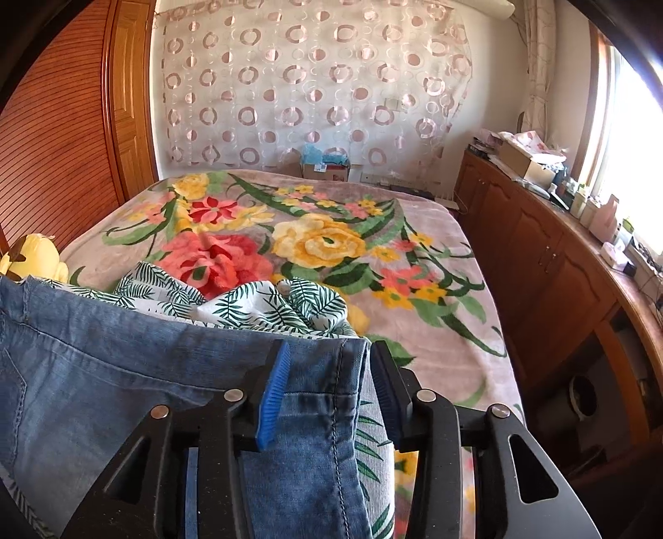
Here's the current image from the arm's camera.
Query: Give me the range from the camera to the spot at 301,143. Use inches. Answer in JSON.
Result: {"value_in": 61.7}
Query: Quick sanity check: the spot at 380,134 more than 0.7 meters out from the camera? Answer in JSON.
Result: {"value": true}
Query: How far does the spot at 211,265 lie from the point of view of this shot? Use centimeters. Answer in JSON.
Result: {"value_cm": 64.8}
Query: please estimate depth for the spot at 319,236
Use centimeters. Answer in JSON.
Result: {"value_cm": 80.0}
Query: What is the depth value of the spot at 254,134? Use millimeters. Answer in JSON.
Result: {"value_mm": 1521}
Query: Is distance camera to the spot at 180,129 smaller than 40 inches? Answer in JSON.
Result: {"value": false}
